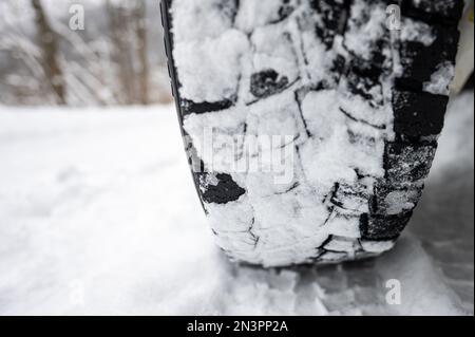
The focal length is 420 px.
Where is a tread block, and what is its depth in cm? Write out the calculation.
Position in the image: (428, 56)
Endpoints: (399, 81), (457, 30)
Size in the image = sqrt((457 - 399)^2 + (81 - 30)^2) = 77 px
Actual size: about 5.2 cm
Distance from the camera = focal length * actual size / size in the image = 420 * 5.2 / 77 = 28.4 cm
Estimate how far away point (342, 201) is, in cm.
33.7
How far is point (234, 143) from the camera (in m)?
0.318
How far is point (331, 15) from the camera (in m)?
0.276
